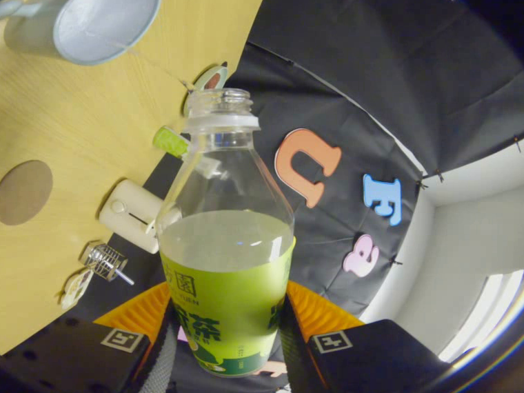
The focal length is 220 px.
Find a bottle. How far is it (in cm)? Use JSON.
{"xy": [225, 218], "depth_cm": 8.5}
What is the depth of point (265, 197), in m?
0.091
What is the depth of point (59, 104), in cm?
20.7
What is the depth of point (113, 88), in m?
0.305
